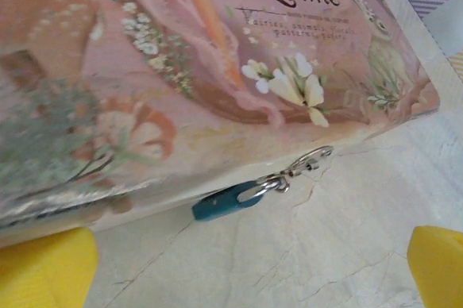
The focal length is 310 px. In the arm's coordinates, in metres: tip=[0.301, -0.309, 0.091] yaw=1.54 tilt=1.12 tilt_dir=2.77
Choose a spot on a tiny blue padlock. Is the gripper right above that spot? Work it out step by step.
Tiny blue padlock: pixel (230, 201)
Spot straight below the gripper: (164, 271)
Error right in the image ≈ 0.010 m
Error up in the image ≈ 0.023 m
Image right, in the arm's axes = (cos(yaw), sin(yaw)) = (cos(1.54), sin(1.54)) = (0.031, 1.000)
Image up, in the arm's axes = (-sin(yaw), cos(yaw)) = (-1.000, 0.031)
Move = error right × image right + error up × image up = 0.010 × (0.031, 1.000) + 0.023 × (-1.000, 0.031) = (-0.023, 0.011) m
New position = tip + move = (0.301, -0.309) + (-0.023, 0.011) = (0.278, -0.298) m
Distance to move = √((-0.023)² + 0.011²) = 0.025 m
Lined up (within 0.02 m)? 0.025 ≥ 0.02, so no
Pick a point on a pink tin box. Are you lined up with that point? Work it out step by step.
Pink tin box: pixel (159, 54)
Spot straight below the gripper: (164, 271)
Error right in the image ≈ -0.040 m
Error up in the image ≈ 0.043 m
Image right, in the arm's axes = (cos(yaw), sin(yaw)) = (cos(1.54), sin(1.54)) = (0.031, 1.000)
Image up, in the arm's axes = (-sin(yaw), cos(yaw)) = (-1.000, 0.031)
Move = error right × image right + error up × image up = -0.040 × (0.031, 1.000) + 0.043 × (-1.000, 0.031) = (-0.044, -0.039) m
New position = tip + move = (0.301, -0.309) + (-0.044, -0.039) = (0.257, -0.348) m
Distance to move = √((-0.044)² + (-0.039)²) = 0.059 m
Lined up (within 0.02 m)? 0.059 ≥ 0.02, so no
